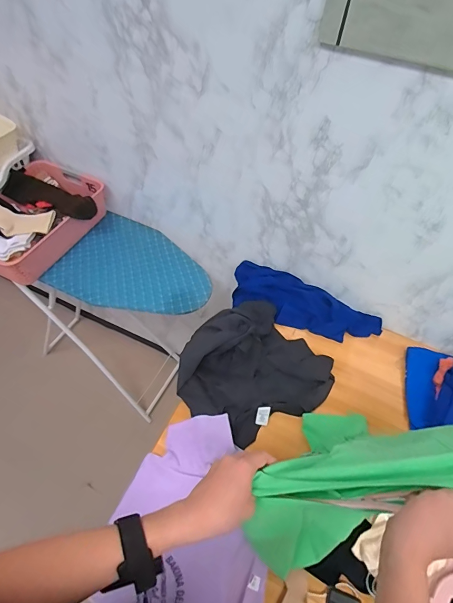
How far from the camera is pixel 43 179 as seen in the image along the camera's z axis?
104.0 cm

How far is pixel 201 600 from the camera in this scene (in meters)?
0.591

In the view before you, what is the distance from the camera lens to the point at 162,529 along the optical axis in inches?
15.26

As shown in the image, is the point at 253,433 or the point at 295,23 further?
the point at 253,433

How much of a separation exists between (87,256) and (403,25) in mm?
809

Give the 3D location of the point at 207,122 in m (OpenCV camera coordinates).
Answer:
(-0.039, -0.373, 0.755)

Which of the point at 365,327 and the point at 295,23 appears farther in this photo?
the point at 365,327

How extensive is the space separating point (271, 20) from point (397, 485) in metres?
0.705

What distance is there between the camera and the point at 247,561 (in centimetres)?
62.3

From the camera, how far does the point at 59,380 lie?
1710mm

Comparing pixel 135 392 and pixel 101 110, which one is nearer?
pixel 101 110

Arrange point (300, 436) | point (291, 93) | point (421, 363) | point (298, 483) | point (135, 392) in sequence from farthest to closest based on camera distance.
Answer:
point (135, 392) > point (421, 363) > point (300, 436) > point (291, 93) > point (298, 483)

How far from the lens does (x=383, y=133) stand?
2.015 feet

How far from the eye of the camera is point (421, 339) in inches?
35.52

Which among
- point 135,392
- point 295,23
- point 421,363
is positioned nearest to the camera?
point 295,23

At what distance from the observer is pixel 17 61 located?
89.4 centimetres

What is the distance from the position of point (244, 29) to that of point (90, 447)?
171.9 cm

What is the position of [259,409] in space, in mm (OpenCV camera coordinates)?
(69, 227, 766)

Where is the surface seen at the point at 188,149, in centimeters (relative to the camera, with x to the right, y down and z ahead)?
(-8.6, -34.4, 82.2)

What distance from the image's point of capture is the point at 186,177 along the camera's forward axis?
87.6cm

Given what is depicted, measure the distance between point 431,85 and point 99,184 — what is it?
80.6 centimetres

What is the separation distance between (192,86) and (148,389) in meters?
1.104

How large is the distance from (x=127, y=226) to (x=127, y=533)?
2.743 ft
